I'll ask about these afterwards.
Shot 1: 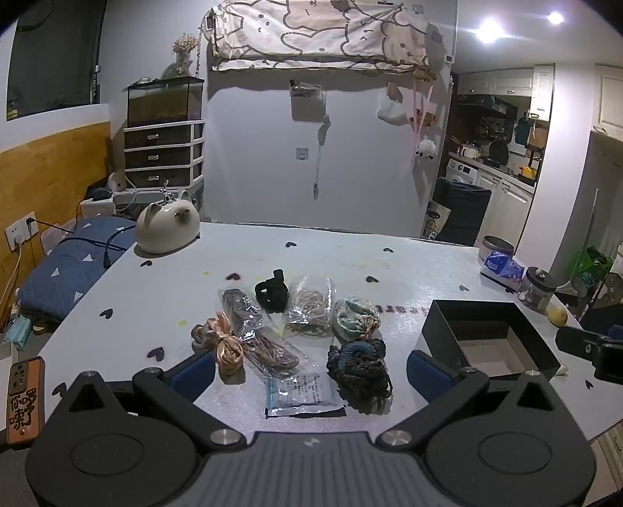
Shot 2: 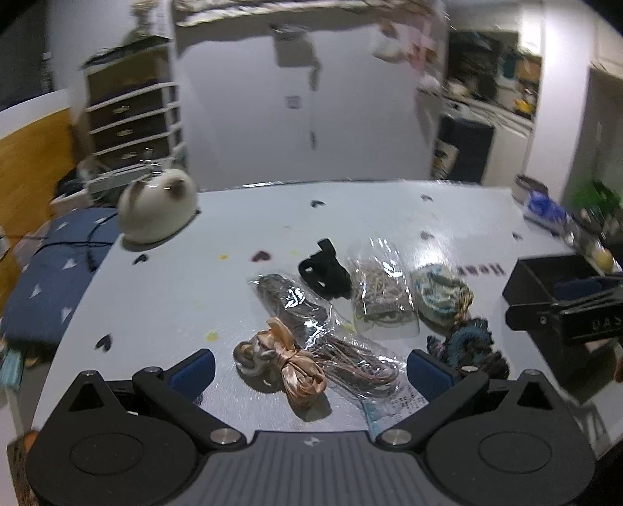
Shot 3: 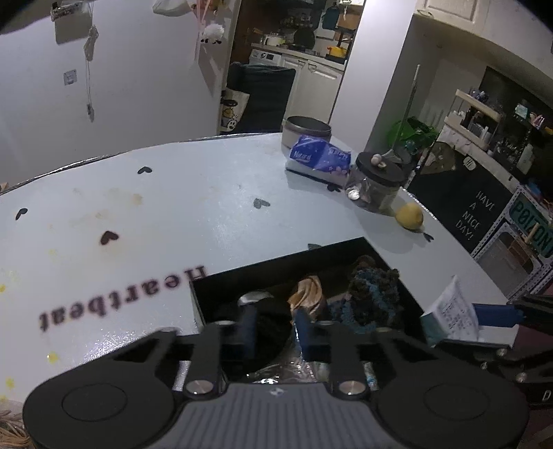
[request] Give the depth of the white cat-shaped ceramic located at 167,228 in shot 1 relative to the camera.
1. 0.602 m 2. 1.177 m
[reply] 1
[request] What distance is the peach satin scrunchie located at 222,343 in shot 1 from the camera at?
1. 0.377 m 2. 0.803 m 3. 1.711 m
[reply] 1
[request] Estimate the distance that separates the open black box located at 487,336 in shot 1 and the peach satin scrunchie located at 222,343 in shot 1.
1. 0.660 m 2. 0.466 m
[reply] 2
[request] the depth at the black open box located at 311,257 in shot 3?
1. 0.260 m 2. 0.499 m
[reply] 1
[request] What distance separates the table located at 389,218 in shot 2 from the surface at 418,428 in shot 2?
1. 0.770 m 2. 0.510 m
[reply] 2
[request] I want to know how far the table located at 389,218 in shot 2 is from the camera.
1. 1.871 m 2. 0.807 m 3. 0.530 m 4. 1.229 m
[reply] 3
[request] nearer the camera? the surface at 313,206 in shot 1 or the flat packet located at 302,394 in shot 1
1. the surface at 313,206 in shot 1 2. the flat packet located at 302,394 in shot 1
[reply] 2
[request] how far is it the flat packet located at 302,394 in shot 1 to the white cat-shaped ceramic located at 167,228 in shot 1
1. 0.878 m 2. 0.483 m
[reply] 2
